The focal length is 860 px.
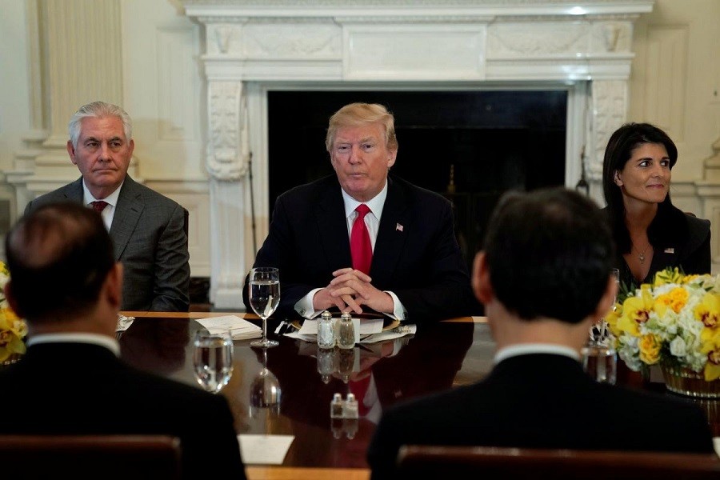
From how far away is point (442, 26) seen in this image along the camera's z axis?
543cm

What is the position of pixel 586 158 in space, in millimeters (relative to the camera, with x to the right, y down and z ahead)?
(1471, -532, 5602)

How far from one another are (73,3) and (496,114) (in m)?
2.87

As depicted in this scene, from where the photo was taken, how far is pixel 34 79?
5668 millimetres

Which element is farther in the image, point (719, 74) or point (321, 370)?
point (719, 74)

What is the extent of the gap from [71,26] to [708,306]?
4.83 metres

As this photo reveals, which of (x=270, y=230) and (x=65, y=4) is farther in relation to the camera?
(x=65, y=4)

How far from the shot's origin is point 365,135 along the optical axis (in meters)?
2.84

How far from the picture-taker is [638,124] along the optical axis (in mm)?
3268

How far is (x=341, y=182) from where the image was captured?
9.45 feet

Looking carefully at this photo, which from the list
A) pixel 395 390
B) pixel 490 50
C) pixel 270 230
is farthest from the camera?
pixel 490 50

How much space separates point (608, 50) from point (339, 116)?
3092mm

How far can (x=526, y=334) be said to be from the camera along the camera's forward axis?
1110 millimetres

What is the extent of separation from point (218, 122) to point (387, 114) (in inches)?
114

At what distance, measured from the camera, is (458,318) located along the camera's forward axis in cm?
261

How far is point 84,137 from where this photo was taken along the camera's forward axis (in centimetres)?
322

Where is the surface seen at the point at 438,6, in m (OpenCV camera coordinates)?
(0.49, -1.45, 5.38)

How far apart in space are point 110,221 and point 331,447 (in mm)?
1903

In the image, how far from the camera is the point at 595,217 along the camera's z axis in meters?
1.11

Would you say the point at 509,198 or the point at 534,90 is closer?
the point at 509,198

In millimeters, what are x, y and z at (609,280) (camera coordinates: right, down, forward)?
(326, 53, 1131)

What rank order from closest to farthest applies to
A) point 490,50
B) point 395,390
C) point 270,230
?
point 395,390 → point 270,230 → point 490,50

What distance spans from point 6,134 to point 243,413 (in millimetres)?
4663
